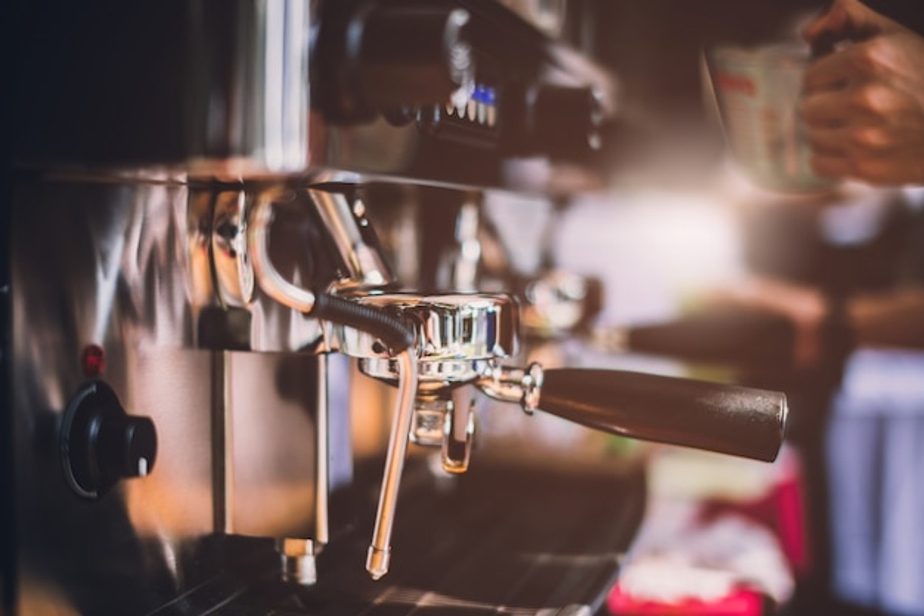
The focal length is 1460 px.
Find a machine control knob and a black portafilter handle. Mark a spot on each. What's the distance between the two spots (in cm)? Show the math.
Machine control knob: pixel (104, 442), depth ≈ 65.3 cm
Black portafilter handle: pixel (669, 409), depth ≈ 67.3 cm
Difference in the image plane ≈ 25.5 cm
Depth difference = 67.3 - 65.3 = 2.0 cm
Total distance = √(difference in the image plane² + depth difference²) = √(25.5² + 2.0²) = 25.6 cm
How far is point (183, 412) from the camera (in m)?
0.689
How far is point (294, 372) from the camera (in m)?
0.685
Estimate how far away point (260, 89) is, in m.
0.565
